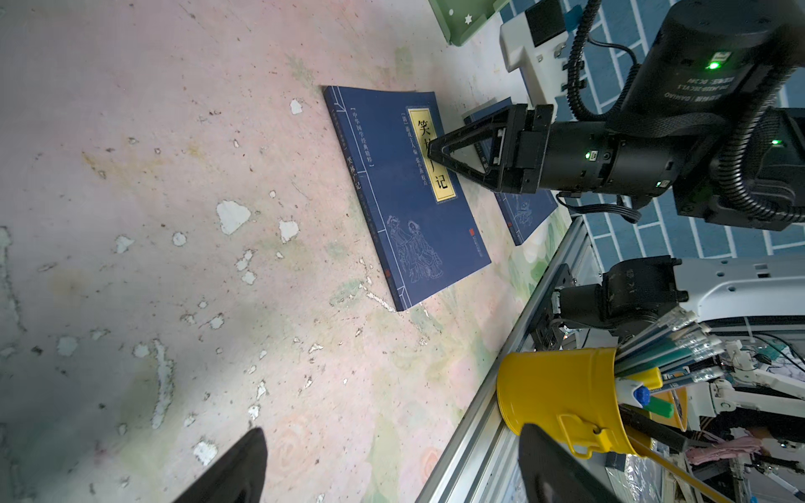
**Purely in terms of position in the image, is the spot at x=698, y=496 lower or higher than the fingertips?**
lower

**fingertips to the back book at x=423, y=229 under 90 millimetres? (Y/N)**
N

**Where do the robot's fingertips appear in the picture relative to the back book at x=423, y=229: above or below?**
below

